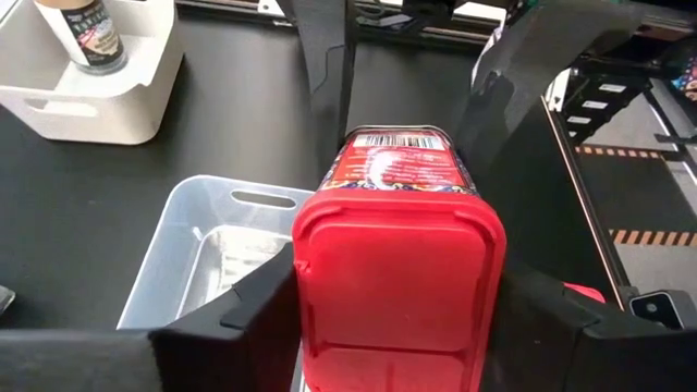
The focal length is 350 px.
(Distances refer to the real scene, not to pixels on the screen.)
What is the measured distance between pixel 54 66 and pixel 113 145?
11.9 cm

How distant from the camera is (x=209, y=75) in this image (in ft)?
1.559

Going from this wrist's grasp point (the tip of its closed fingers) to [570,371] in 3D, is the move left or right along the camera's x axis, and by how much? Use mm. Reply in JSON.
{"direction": "right", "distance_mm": 28}

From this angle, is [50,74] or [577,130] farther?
[577,130]

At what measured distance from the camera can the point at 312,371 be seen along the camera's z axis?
0.314ft

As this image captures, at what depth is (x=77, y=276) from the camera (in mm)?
325

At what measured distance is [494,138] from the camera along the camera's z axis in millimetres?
124

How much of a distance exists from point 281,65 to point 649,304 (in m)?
0.528

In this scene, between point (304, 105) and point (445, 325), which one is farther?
point (304, 105)

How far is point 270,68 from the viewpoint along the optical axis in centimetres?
50.0

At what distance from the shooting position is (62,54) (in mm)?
417

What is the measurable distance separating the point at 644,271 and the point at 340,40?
1.808 metres

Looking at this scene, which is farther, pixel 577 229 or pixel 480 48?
pixel 480 48

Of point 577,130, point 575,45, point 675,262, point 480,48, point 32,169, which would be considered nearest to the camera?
point 575,45

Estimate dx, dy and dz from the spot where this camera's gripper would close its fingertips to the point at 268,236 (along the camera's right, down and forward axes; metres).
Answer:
(-0.097, 0.020, 0.259)

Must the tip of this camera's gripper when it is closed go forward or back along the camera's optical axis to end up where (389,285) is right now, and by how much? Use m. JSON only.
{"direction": "back", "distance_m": 0.027}

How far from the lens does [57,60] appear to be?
41.0cm

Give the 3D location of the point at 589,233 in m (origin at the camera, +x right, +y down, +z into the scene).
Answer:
(0.299, 0.042, 0.439)

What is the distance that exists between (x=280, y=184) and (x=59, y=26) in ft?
0.916

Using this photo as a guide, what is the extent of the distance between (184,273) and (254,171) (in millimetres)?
136

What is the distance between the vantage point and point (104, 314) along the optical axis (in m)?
0.312

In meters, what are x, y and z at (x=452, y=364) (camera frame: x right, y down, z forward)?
(0.026, 0.042, 0.090)

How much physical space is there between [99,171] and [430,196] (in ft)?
1.378

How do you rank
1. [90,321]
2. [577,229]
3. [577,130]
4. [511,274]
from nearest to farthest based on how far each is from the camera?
[511,274] < [90,321] < [577,229] < [577,130]

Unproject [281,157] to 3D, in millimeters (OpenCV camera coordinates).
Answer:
(-85, -51, 426)

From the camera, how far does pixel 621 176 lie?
1684 millimetres

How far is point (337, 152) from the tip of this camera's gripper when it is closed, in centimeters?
4.4
